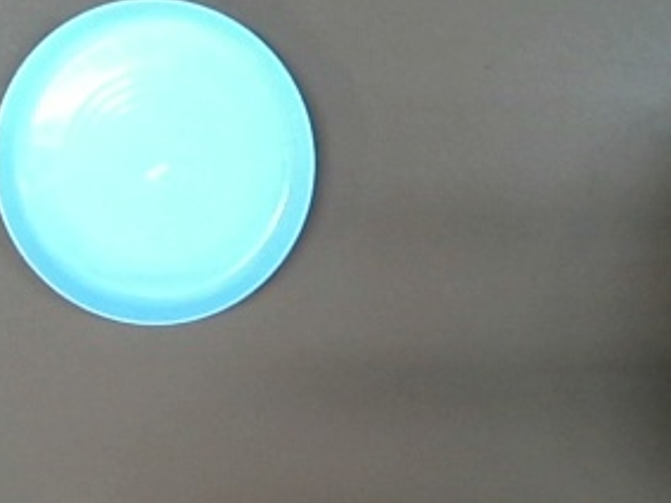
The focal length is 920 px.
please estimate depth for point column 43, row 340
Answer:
547 mm
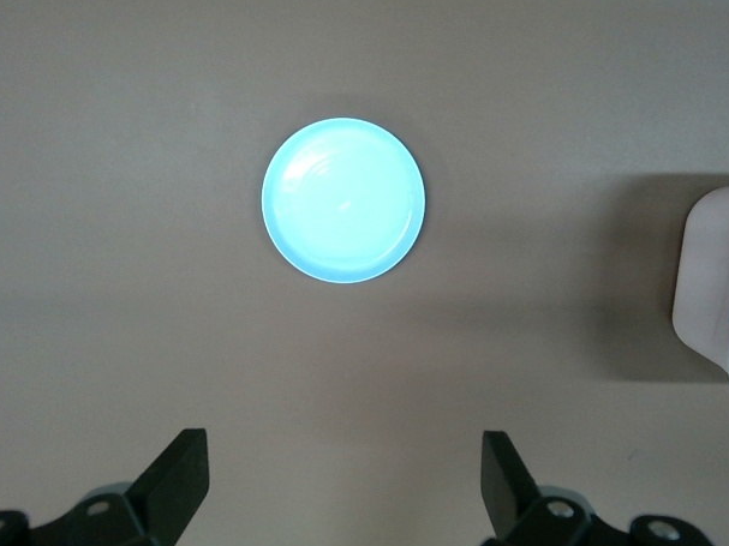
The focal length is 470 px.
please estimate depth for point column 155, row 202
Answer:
557 mm
